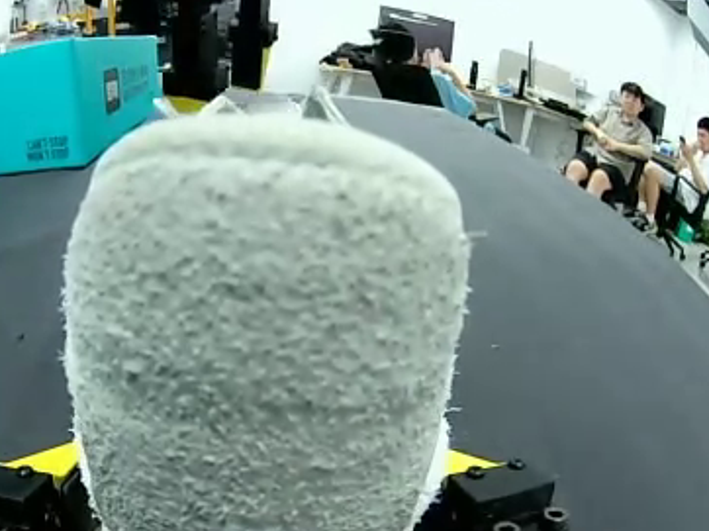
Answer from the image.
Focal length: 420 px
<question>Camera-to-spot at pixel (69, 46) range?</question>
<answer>284 millimeters</answer>
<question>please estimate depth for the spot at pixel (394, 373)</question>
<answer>53 millimeters</answer>
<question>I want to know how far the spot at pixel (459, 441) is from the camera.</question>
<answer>147 millimeters</answer>
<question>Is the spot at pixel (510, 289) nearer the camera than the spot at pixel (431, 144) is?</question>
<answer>Yes</answer>
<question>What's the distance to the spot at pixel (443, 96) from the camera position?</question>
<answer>1925 millimeters</answer>
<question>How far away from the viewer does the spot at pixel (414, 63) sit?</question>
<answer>1828 millimeters</answer>
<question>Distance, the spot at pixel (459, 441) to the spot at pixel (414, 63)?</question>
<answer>1991 millimeters</answer>
